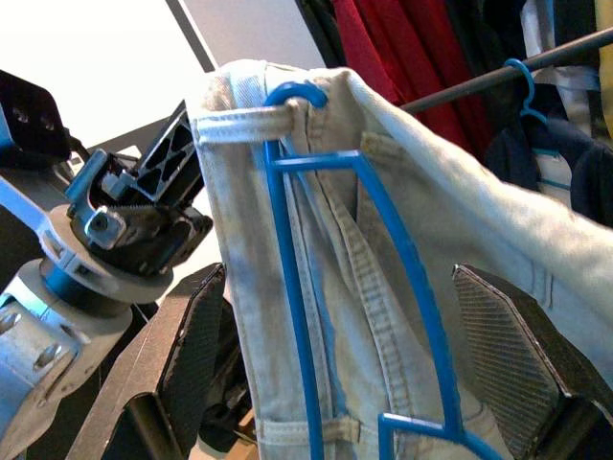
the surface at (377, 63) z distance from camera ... 0.704 m
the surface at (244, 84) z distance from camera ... 0.144 m
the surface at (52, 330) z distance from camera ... 0.163 m
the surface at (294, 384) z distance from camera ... 0.155 m
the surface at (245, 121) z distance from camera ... 0.134 m
